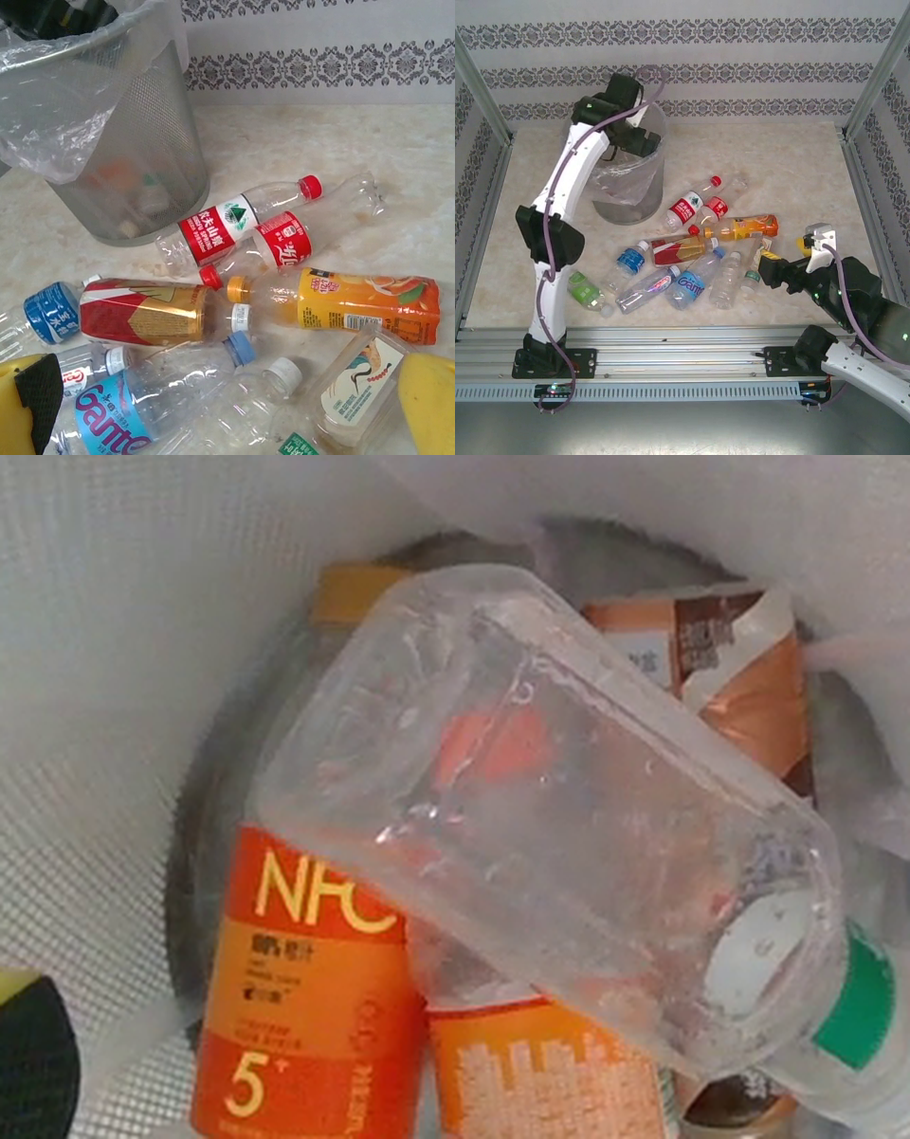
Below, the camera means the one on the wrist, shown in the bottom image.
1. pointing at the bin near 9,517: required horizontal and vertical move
left: 103 millimeters, then up: 8 millimeters
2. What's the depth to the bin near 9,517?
approx. 187 millimeters
